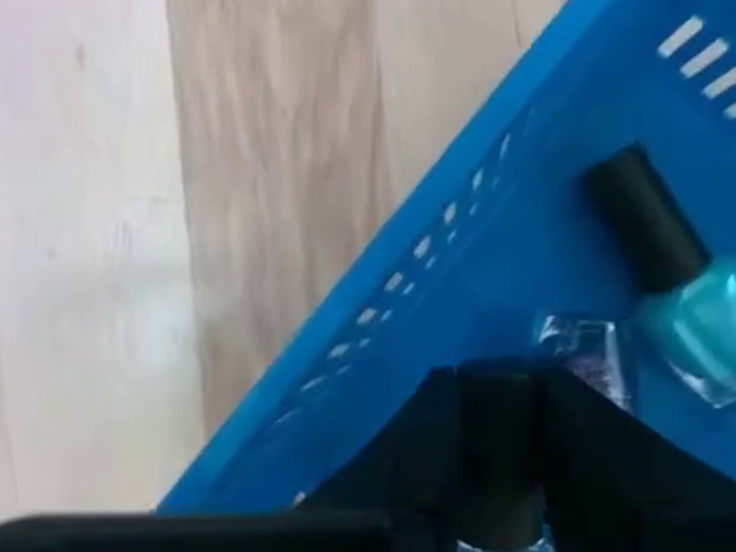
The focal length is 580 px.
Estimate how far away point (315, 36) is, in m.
0.139
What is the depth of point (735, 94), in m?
0.135
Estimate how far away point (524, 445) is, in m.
0.093
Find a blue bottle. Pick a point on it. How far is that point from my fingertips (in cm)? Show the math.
Where the fingertips would meet: at (502, 393), depth ~ 11.0 cm
Blue bottle: at (699, 310), depth ~ 13.2 cm
Ahead = object depth - fingertip depth = 13.2 - 11.0 = 2.2 cm
Right of the fingertips ~ 4.7 cm
Down from the fingertips ~ -1.5 cm
Straight-line distance = sqrt(ahead**2 + right**2 + down**2) = sqrt(2.2**2 + 4.7**2 + (-1.5)**2) = 5.4 cm
